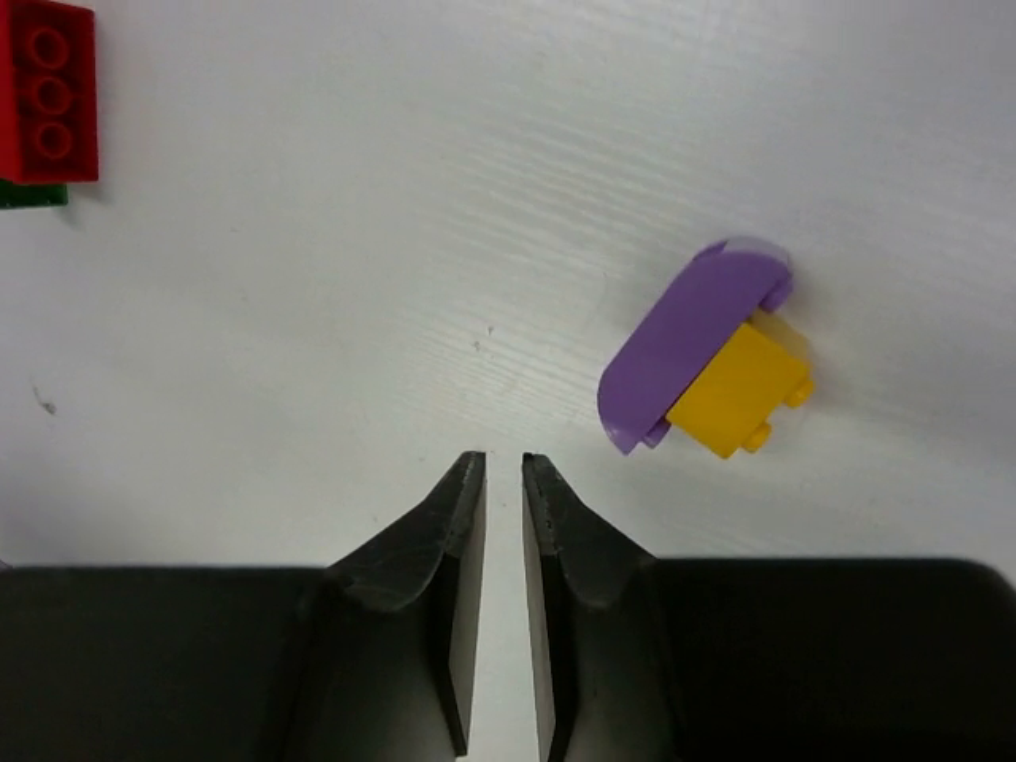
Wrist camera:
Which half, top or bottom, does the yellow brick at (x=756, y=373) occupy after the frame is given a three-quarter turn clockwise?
top

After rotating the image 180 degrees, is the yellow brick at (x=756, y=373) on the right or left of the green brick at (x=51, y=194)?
left

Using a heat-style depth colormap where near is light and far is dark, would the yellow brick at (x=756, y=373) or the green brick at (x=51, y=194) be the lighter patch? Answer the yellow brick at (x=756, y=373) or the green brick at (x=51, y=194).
the yellow brick

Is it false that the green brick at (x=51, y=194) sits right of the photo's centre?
yes

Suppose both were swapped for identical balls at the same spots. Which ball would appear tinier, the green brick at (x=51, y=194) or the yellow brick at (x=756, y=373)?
the green brick

